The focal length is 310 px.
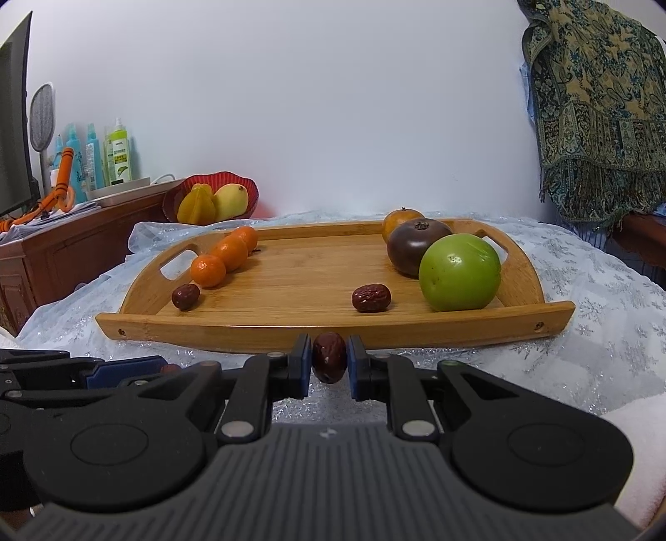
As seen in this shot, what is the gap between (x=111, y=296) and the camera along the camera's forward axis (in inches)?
12.75

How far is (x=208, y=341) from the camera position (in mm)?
202

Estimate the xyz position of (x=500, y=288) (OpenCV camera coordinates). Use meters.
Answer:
(0.143, 0.018, 0.234)

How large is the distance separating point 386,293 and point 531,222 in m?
0.468

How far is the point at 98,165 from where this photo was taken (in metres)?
0.594

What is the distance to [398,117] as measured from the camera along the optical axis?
0.659 metres

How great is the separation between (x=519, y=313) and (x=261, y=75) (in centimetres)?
76.6

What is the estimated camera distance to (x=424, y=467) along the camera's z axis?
4.5 centimetres

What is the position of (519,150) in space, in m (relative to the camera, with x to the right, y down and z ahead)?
(0.473, -0.292, 0.633)

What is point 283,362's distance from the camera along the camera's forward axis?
10.2cm

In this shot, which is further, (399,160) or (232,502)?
(399,160)

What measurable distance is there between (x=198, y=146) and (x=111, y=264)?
423 mm

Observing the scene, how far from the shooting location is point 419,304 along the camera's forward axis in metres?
0.235

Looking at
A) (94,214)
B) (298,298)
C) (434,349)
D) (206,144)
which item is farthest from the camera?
(206,144)

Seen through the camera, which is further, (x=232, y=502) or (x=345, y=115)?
(x=345, y=115)

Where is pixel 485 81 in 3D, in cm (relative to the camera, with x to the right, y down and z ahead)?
(37.8, -45.1, 58.7)

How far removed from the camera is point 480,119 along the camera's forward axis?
0.627 m

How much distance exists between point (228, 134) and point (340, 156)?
11.76 inches

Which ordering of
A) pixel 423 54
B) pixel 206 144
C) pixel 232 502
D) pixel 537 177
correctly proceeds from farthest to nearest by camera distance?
pixel 206 144, pixel 537 177, pixel 423 54, pixel 232 502

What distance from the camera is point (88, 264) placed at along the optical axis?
0.424 meters

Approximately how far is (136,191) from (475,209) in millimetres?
790

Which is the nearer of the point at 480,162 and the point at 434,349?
the point at 434,349

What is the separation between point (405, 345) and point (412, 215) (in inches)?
7.06
